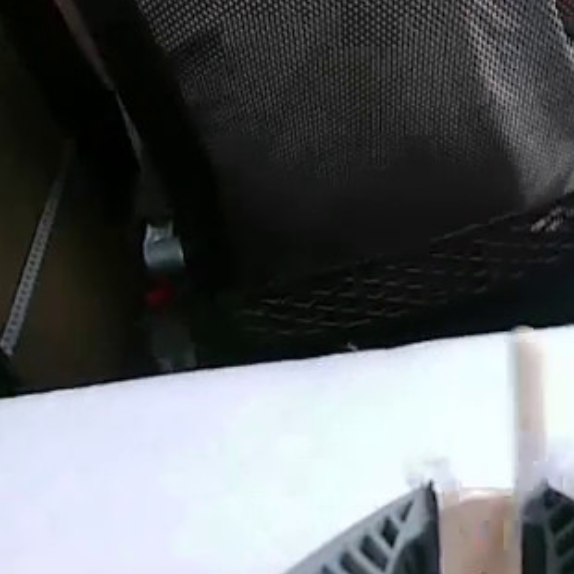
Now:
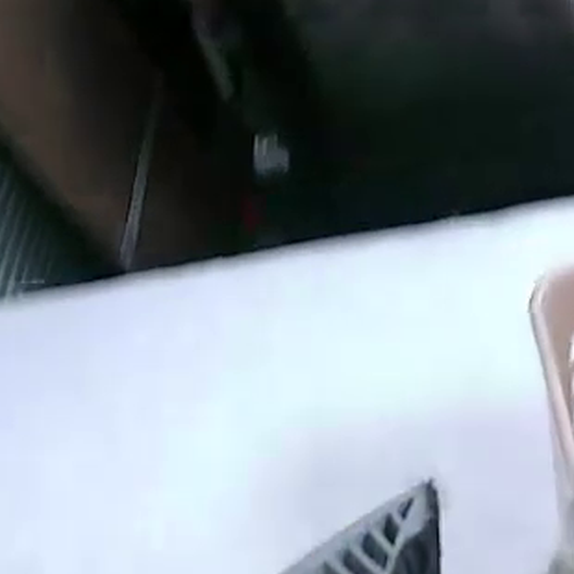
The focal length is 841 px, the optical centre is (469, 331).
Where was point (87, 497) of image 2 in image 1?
out of view
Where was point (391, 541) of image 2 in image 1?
on the gripper
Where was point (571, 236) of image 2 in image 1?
[486, 368]
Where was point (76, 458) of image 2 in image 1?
out of view
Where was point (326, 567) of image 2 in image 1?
on the gripper
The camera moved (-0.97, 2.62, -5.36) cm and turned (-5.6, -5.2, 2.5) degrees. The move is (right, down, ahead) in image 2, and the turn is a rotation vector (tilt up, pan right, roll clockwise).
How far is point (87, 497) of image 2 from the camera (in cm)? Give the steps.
In image 1: out of view, so can't triangulate
Depth ≈ 34.4 cm
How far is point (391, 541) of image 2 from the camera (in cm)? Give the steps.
In image 1: it moves with the camera, so can't triangulate
Depth ≈ 11.3 cm
